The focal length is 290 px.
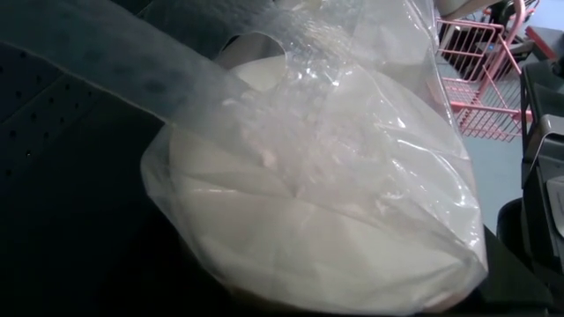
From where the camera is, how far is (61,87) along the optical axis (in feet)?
1.025

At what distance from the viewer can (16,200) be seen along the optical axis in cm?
27.0

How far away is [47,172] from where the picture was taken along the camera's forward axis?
0.292 m

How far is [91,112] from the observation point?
0.351 meters

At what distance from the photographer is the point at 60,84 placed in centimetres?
31.1

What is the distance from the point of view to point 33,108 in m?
0.286

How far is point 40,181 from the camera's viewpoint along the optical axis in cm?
28.6

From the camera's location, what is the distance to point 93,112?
0.351m

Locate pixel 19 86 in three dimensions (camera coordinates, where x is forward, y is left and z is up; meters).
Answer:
(0.270, 0.242, 0.073)

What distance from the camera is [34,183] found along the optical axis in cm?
28.3
